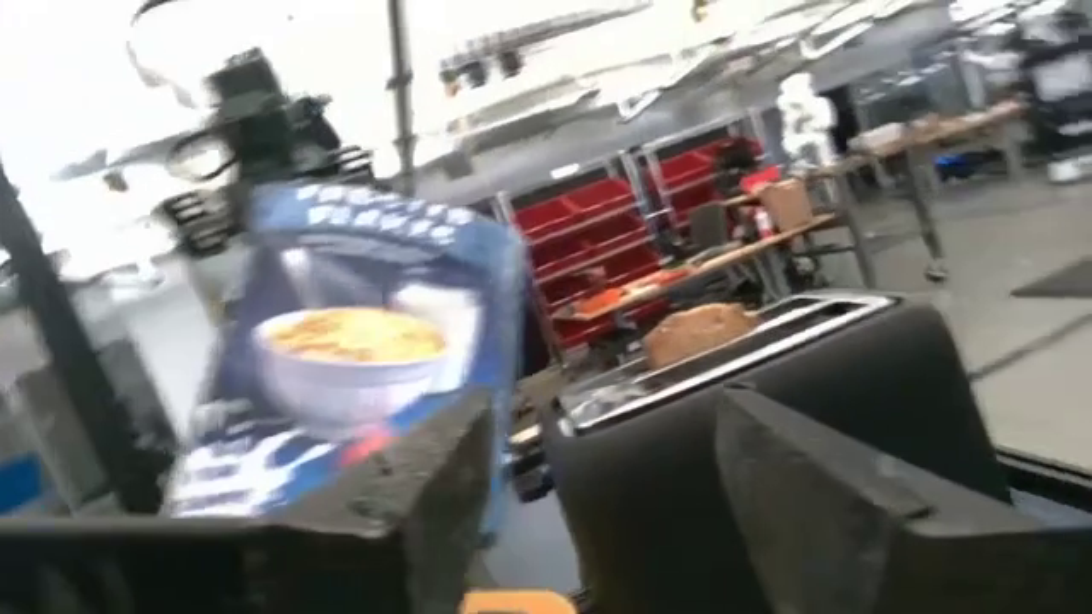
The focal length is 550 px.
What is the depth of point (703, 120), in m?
4.96
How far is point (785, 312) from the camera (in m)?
0.36
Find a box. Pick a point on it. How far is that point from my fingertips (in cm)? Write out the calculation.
Where the fingertips would meet: pixel (601, 405), depth ≈ 10.9 cm
Box: pixel (787, 202), depth ≈ 340.7 cm
Forward = object depth - fingertip depth = 340.7 - 10.9 = 329.8 cm
Right of the fingertips ≈ 147.8 cm
Down from the fingertips ≈ -69.7 cm
Total distance = sqrt(forward^2 + right^2 + down^2) = sqrt(329.8^2 + 147.8^2 + (-69.7)^2) = 368.1 cm
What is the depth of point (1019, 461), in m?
0.38
